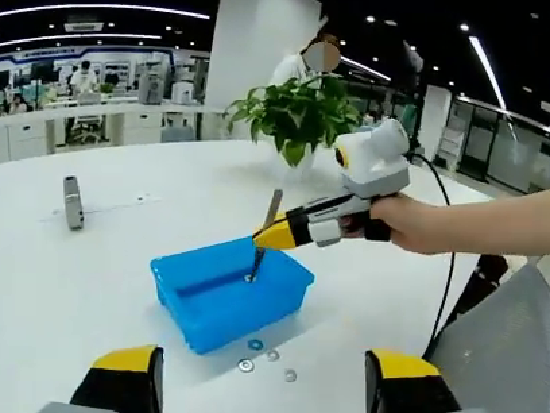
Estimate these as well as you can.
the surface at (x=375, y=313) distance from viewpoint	356 mm
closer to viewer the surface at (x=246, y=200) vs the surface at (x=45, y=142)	the surface at (x=246, y=200)
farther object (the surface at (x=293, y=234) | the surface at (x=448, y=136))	the surface at (x=448, y=136)
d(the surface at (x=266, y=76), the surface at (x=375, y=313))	2906 mm
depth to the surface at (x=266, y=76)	2812 mm
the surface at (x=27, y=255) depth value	317 mm
